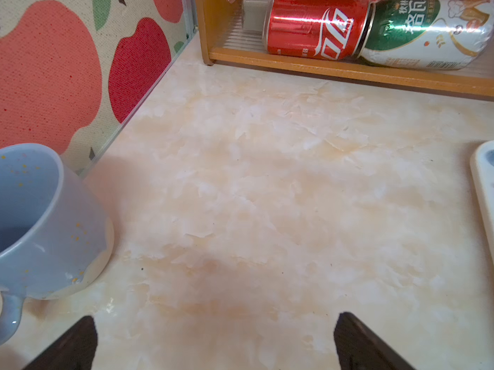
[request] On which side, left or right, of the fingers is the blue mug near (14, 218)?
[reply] left
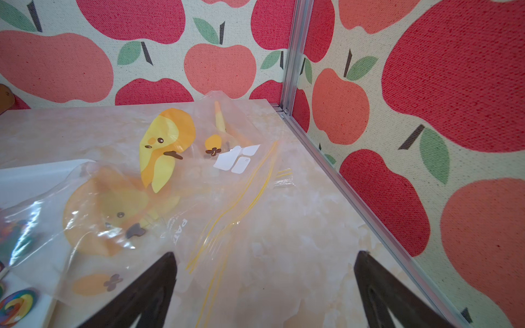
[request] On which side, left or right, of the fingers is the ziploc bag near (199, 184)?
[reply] left
